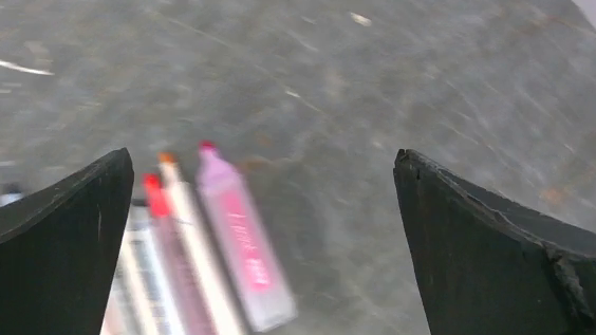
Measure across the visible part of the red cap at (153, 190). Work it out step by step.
True size ≈ 2.4 cm
Opposite edges: (149, 175), (161, 216)
Size in the image = √((161 - 149)² + (216 - 175)²) = 43 px
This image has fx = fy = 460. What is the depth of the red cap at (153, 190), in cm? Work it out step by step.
Distance from the camera = focal length × true size / size in the image = 460 × 2.4 / 43 = 25.7 cm
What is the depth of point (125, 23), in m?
0.290
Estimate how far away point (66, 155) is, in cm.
25.9
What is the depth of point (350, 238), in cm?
25.1
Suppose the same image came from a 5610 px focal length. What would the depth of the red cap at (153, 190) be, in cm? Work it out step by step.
Distance from the camera = focal length × true size / size in the image = 5610 × 2.4 / 43 = 313.1 cm
